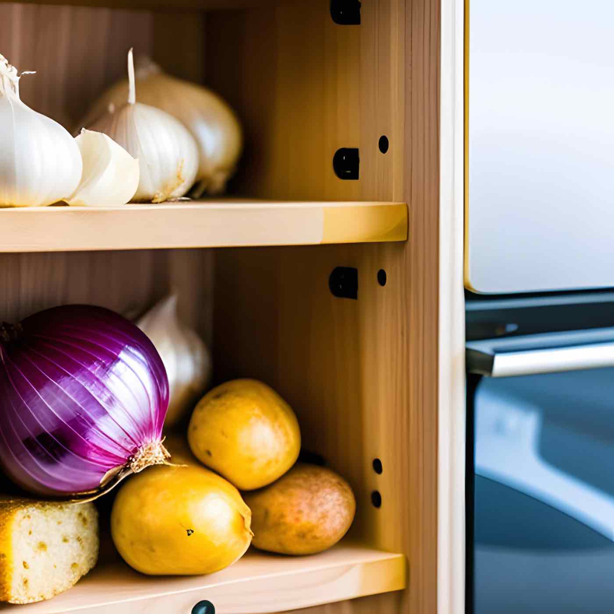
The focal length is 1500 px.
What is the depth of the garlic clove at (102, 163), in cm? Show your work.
Edge pixels: (102, 133), (102, 207)
True span ≈ 3.5 cm
Span in the image = 207 - 133 = 74 px
Depth = focal length · true span / span in the image = 1500 · 3.5 / 74 = 70.9 cm
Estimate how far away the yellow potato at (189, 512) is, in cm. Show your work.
Edge pixels: (110, 513), (251, 513)
True span ≈ 6.9 cm
Span in the image = 251 - 110 = 141 px
Depth = focal length · true span / span in the image = 1500 · 6.9 / 141 = 73.4 cm
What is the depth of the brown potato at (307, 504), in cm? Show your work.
Edge pixels: (245, 501), (355, 501)
True span ≈ 5.7 cm
Span in the image = 355 - 245 = 110 px
Depth = focal length · true span / span in the image = 1500 · 5.7 / 110 = 77.7 cm
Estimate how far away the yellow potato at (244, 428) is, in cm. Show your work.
Edge pixels: (205, 394), (285, 473)
True span ≈ 5.8 cm
Span in the image = √((285 - 205)² + (473 - 394)²) = 112 px
Depth = focal length · true span / span in the image = 1500 · 5.8 / 112 = 77.7 cm
